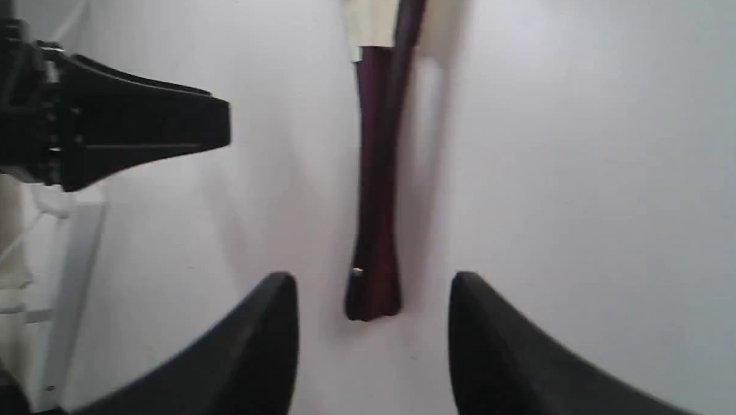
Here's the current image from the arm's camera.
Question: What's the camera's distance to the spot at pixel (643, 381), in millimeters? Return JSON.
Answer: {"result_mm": 196}

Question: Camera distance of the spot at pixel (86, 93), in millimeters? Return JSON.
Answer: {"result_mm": 238}

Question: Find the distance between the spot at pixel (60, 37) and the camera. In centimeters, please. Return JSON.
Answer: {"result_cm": 72.5}

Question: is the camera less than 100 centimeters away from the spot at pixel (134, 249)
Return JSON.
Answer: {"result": true}

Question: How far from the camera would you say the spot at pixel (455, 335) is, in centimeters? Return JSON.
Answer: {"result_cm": 11.1}

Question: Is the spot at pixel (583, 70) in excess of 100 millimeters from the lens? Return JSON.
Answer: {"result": true}

